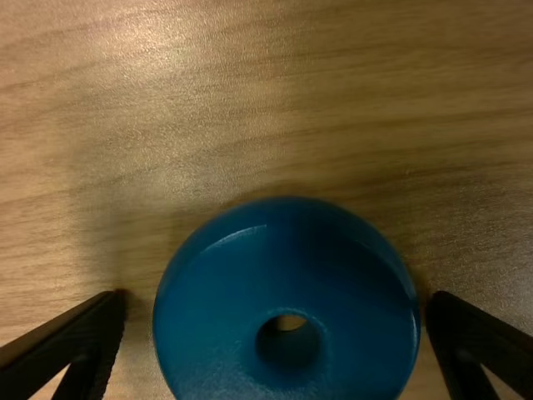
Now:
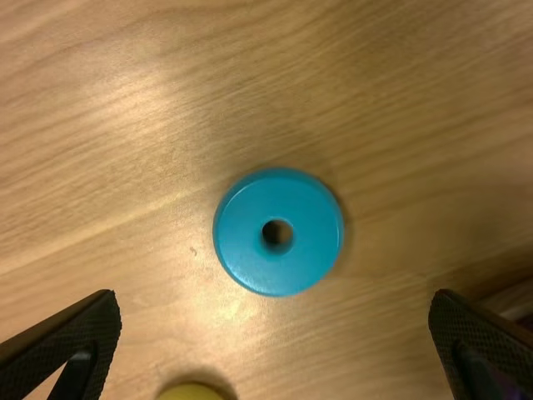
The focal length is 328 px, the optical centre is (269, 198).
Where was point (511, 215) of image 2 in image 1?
out of view
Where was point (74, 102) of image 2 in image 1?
[476, 86]
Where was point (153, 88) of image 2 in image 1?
out of view
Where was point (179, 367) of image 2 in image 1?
out of view
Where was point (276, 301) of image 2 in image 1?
out of view
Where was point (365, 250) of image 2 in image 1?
out of view
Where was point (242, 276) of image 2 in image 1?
out of view
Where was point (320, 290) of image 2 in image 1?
out of view
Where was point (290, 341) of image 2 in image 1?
out of view
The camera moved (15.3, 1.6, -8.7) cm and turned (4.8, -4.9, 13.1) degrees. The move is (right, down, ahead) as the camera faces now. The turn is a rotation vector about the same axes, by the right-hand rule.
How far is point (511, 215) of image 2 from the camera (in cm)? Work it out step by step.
In image 1: out of view, so can't triangulate
Estimated depth ≈ 16.5 cm
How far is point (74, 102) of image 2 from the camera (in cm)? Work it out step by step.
In image 1: (476, 86)
Lens distortion: small
Without the rotation = (476, 86) rotated by (-4.8, 4.9, -13.1) degrees = (481, 63)
Shift in x = 481 - 74 = 407 px
Pixels from centre = 481 - 269 = 212 px
Depth = (focal length · move right - pixels from centre · move ahead) / shift = (328 · 15.3 - 212 · (-8.7)) / 407 = (5018.4 - (-1844.4)) / 407 = 6862.8 / 407 = 16.9 cm
